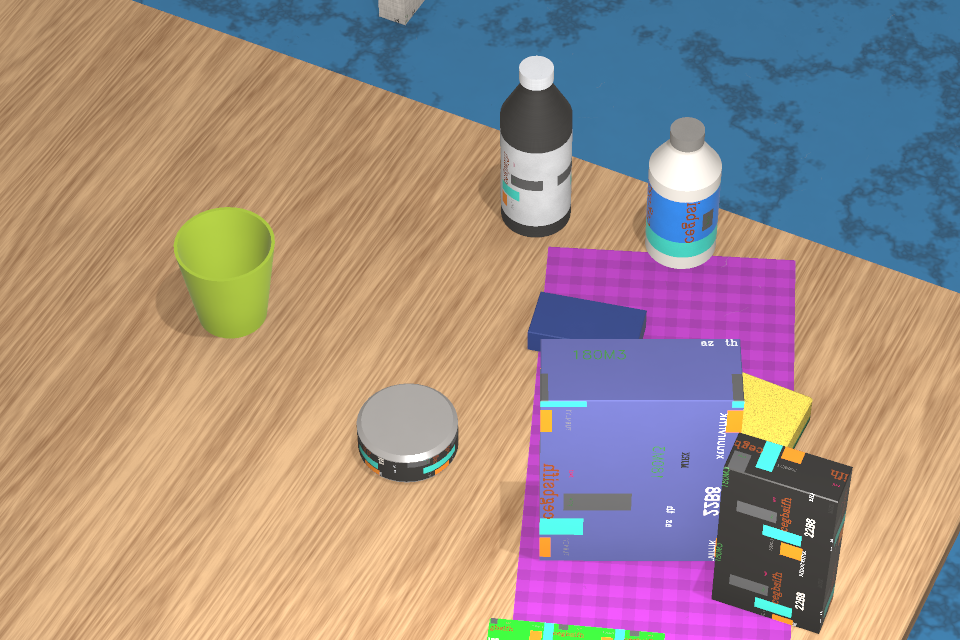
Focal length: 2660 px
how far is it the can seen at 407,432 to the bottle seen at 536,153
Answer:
Going straight from the can seen at 407,432 to the bottle seen at 536,153 covers 0.29 metres.
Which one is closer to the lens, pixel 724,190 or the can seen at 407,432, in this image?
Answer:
In the depth comparison of pixel 724,190 and the can seen at 407,432, the closer one is the can seen at 407,432.
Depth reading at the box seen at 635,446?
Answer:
The distance from the camera to the box seen at 635,446 is 2.05 metres.
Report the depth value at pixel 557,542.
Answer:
In this image, the depth of pixel 557,542 is roughly 2.15 metres.
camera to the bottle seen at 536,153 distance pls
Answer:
Measured from the camera, the bottle seen at 536,153 is 2.33 metres away.
